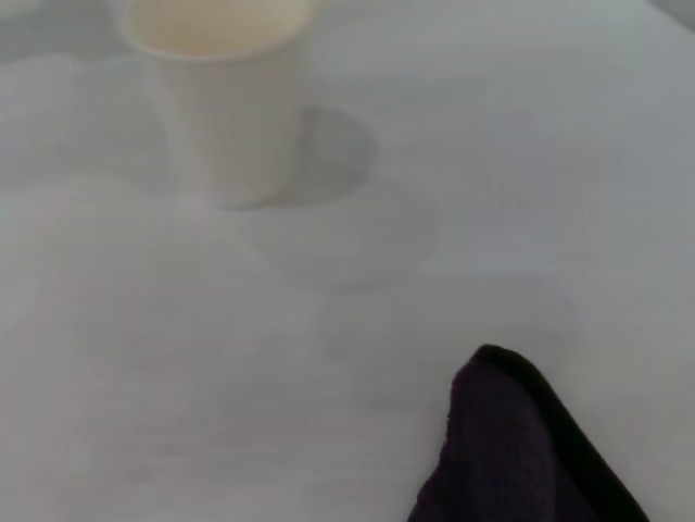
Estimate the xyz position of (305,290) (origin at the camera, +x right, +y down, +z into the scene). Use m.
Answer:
(-0.020, 0.011, 0.261)

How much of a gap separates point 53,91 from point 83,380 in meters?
0.177

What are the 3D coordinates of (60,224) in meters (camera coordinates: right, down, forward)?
(-0.126, -0.016, 0.283)

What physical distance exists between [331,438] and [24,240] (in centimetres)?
15.6

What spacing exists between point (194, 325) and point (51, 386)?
0.173ft

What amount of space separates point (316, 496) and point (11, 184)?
0.654 feet

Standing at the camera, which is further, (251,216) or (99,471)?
(251,216)

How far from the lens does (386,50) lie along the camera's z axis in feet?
1.186

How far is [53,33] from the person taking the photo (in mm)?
375

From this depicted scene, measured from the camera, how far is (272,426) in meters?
0.225

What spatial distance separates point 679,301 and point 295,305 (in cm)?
15.5

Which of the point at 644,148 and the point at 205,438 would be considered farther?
the point at 644,148

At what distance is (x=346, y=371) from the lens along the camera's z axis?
239mm

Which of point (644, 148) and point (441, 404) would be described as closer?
point (441, 404)

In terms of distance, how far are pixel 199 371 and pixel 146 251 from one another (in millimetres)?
64

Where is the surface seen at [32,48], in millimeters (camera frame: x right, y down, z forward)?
(-178, -118, 366)

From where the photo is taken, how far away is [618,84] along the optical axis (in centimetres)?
35.1

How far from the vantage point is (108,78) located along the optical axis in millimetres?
350

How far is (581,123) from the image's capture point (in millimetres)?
329

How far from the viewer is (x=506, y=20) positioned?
383 millimetres

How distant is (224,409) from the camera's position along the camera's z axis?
229 millimetres
